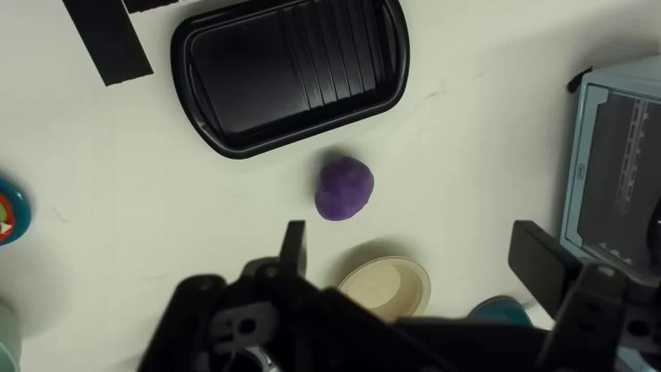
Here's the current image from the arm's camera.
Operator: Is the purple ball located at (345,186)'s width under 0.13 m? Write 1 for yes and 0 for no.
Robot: 1
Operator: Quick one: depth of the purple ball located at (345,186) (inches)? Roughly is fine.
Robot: about 17 in
